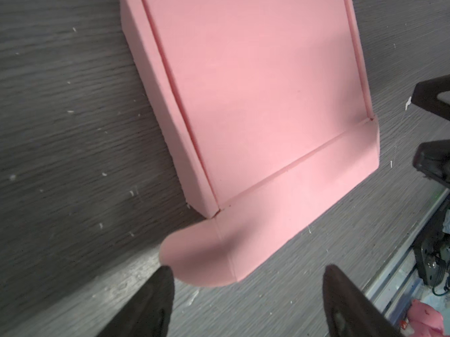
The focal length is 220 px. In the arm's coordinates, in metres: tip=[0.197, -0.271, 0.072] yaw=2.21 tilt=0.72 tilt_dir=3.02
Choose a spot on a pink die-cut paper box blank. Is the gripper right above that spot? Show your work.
Pink die-cut paper box blank: at (247, 48)
Spot straight below the gripper: (221, 261)
Error right in the picture ~ 0.013 m
Error up in the picture ~ 0.103 m
Picture right, in the arm's axes = (cos(yaw), sin(yaw)) = (cos(2.21), sin(2.21)) = (-0.597, 0.803)
Picture up, in the arm's axes = (-sin(yaw), cos(yaw)) = (-0.803, -0.597)
Move = error right * picture right + error up * picture up = 0.013 * (-0.597, 0.803) + 0.103 * (-0.803, -0.597) = (-0.090, -0.051) m
New position = tip + move = (0.197, -0.271) + (-0.090, -0.051) = (0.107, -0.322) m
Distance to move = sqrt((-0.090)**2 + (-0.051)**2) = 0.103 m
Lined up (within 0.02 m)? 0.103 >= 0.02, so no
